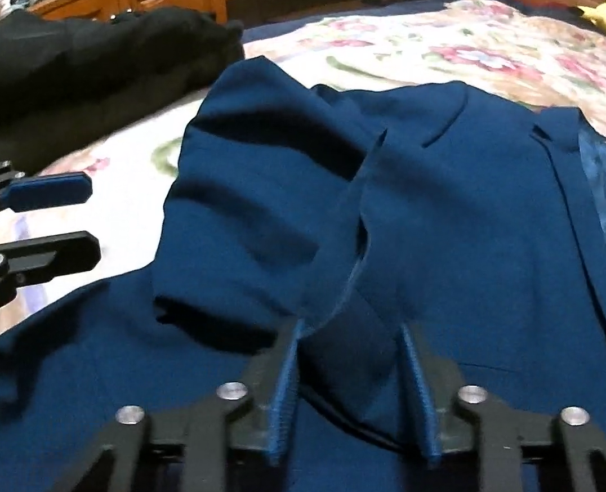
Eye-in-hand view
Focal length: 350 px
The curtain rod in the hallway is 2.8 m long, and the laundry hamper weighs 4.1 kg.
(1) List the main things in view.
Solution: Navy garment, black fabric, floral bedding, gripper jaws
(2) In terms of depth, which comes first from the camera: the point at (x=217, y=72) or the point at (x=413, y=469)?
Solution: From the camera's viewpoint, the closer of the point at (x=217, y=72) and the point at (x=413, y=469) is the point at (x=413, y=469).
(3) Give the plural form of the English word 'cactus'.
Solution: Cacti (or cactuses)
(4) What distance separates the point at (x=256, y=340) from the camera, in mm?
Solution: The distance from the camera to the point at (x=256, y=340) is 129 millimetres.
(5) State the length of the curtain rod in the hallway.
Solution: The curtain rod in the hallway is 2.8 m long.
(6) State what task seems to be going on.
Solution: The gripper seems to be folding a navy blue garment on a bed.
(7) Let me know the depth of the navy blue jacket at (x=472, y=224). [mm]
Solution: From the look of it, the navy blue jacket at (x=472, y=224) is 160 millimetres from the camera.
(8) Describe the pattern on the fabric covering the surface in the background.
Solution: Floral print on a pale background
